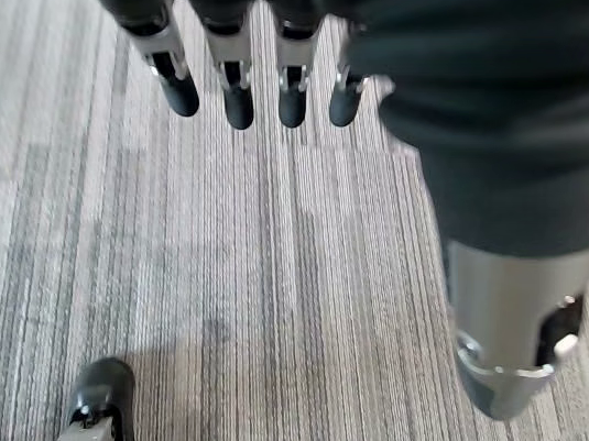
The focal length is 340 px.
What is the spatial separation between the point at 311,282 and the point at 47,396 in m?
0.351

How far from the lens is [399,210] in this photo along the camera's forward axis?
55.4 cm

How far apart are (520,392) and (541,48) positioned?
9.5 cm

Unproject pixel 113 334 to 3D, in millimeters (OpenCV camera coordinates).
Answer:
(-224, 143, 412)

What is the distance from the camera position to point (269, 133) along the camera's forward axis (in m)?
0.537

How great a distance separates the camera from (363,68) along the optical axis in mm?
74

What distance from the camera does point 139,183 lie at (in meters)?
0.472

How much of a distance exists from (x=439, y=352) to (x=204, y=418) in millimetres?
343

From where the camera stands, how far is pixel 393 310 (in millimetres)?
503

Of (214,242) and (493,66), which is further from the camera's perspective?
(214,242)

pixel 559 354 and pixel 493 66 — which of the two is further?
pixel 559 354

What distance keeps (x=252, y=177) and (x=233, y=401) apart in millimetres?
306

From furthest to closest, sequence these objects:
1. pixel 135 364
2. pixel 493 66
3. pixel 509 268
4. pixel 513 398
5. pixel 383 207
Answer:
1. pixel 383 207
2. pixel 135 364
3. pixel 513 398
4. pixel 509 268
5. pixel 493 66

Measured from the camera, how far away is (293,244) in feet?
1.616

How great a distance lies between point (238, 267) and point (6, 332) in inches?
11.31

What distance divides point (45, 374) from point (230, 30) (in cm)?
45.5

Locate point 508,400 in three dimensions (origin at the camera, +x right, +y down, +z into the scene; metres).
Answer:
(0.067, 0.057, 0.108)

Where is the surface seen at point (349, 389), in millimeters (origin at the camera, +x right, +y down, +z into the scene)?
(75, 230, 456)

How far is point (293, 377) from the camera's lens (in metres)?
0.442

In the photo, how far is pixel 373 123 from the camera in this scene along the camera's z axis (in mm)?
592

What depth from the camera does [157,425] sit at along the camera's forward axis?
39.1 centimetres

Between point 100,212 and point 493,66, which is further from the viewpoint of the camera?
point 100,212

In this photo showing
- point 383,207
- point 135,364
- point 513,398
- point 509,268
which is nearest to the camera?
point 509,268
